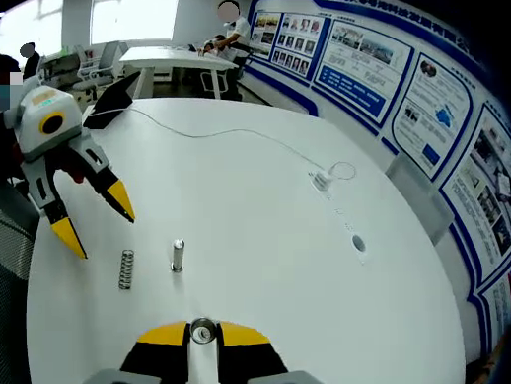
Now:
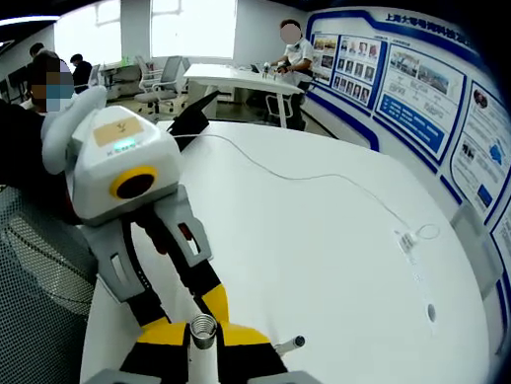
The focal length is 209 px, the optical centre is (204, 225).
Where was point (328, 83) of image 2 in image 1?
[268, 58]
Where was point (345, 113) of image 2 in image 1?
[284, 84]
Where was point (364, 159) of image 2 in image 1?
[280, 117]
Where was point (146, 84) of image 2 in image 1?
[84, 72]
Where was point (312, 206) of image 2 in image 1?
[216, 155]
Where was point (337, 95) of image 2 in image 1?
[276, 68]
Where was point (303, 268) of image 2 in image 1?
[202, 200]
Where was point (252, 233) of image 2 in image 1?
[157, 178]
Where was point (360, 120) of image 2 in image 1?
[299, 91]
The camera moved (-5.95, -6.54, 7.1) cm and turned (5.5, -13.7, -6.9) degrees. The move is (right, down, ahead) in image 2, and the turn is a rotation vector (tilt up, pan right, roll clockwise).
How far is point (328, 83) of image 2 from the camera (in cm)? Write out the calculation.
Match in image 1: (268, 58)
Lens distortion: too large to triangulate
Depth by eye: about 245.6 cm
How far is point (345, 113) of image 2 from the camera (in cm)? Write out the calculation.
Match in image 1: (284, 84)
Lens distortion: too large to triangulate
Depth by eye: about 225.3 cm
